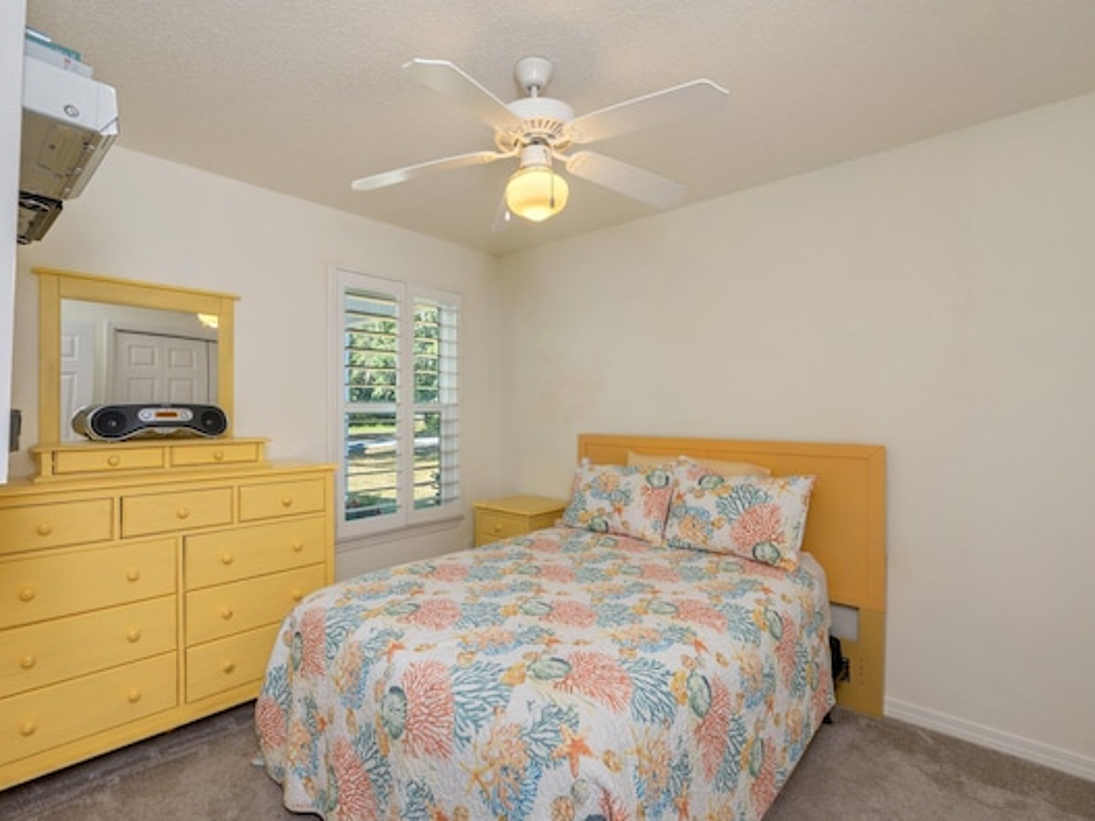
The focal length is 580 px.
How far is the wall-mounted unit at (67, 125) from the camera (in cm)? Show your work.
Edge pixels: (32, 29), (25, 245)
Actual span ≈ 34.9 cm
Apparent span = √((32 - 25)² + (245 - 29)²) = 216 px
Depth = focal length × actual span / apparent span = 580 × 34.9 / 216 = 93.7 cm
